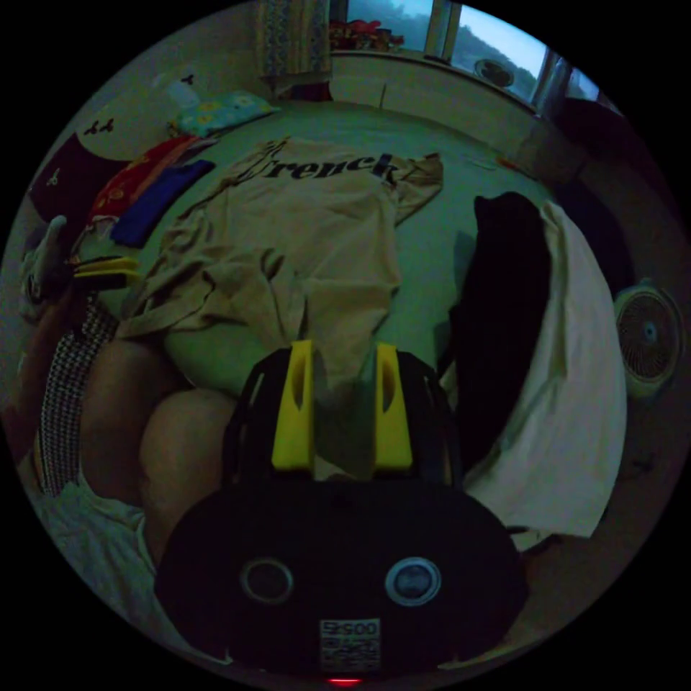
> Need depth of the point at (409,231) from the camera.
(a) 106 centimetres (b) 178 centimetres (c) 63 centimetres (d) 37 centimetres
d
> Under 15 centimetres from the camera, the point at (442,316)?
(a) No (b) Yes
a
> Estimate how far from the lens the point at (461,277) is.
(a) 55 centimetres (b) 22 centimetres (c) 14 centimetres (d) 35 centimetres
d
> What's the camera depth reading for the point at (431,269)?
(a) 66 centimetres (b) 35 centimetres (c) 125 centimetres
b
> How far does the camera sit from the point at (402,197)?
(a) 9 centimetres (b) 39 centimetres (c) 19 centimetres
b
> Please verify whether the lens is less than 20 centimetres from the point at (443,236).
(a) No (b) Yes
a
